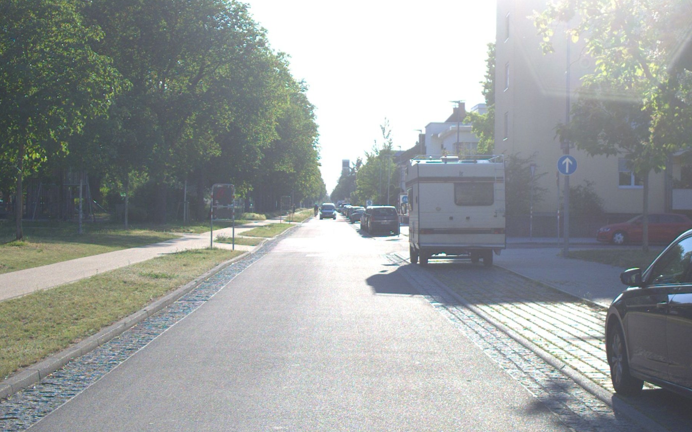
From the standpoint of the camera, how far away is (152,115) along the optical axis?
57137mm

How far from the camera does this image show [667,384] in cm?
979

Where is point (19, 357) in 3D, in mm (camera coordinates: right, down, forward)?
(-3233, 1397, 12931)

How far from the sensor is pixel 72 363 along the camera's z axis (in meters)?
12.8

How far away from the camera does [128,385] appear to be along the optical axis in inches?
448

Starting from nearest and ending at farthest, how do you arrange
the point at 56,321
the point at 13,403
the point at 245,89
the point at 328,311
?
the point at 13,403, the point at 56,321, the point at 328,311, the point at 245,89

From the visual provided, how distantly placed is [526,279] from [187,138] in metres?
38.0

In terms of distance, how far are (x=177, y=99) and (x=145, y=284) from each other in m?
37.2

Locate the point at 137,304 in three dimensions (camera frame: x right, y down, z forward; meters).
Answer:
(-3.19, 1.35, 19.93)

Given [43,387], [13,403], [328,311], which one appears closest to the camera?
[13,403]

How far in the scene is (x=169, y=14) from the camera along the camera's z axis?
61.3m

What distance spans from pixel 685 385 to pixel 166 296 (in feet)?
45.3

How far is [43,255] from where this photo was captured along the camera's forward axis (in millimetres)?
31465

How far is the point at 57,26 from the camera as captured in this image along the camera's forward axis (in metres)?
35.2

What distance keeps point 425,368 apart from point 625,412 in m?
2.85

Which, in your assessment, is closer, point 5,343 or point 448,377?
point 448,377

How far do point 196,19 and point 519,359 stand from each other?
5133 centimetres

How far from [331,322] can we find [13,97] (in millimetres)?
20442

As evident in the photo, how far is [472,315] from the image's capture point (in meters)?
19.7

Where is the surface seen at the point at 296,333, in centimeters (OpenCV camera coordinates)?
(-61, 143, 1599)

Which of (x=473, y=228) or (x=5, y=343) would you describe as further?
(x=473, y=228)

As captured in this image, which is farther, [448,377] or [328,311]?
[328,311]

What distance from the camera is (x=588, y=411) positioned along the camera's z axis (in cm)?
1021
